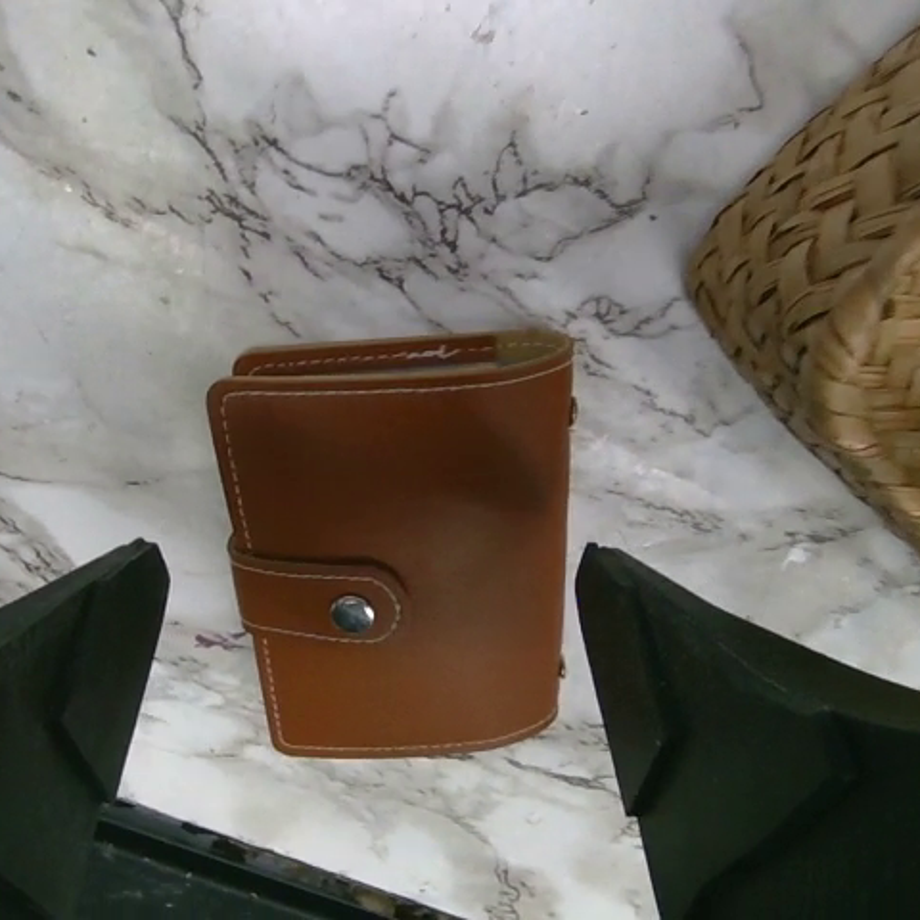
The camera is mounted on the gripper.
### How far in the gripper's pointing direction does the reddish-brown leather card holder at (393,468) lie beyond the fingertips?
approx. 1.5 centimeters

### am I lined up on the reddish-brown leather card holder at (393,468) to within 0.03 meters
yes

